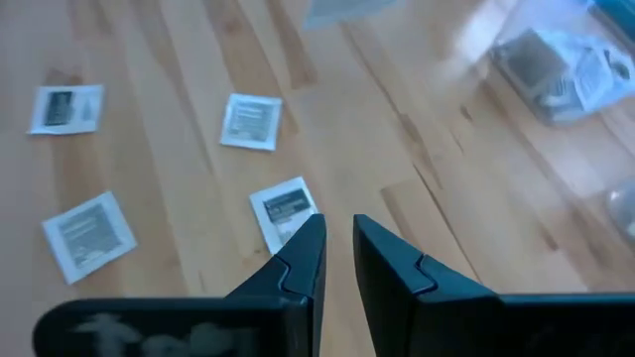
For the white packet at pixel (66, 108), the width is 5.8 centimeters.
